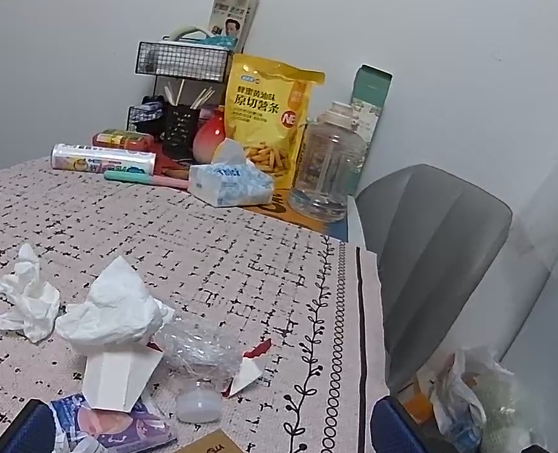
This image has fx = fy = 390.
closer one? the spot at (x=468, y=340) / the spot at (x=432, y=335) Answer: the spot at (x=432, y=335)
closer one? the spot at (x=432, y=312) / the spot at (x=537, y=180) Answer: the spot at (x=432, y=312)
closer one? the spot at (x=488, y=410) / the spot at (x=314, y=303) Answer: the spot at (x=314, y=303)
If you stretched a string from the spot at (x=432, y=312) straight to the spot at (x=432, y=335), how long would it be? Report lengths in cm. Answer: 5.9 centimetres
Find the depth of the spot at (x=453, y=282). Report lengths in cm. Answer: 78.3 centimetres
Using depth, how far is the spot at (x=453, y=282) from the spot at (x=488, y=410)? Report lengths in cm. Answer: 43.6 centimetres
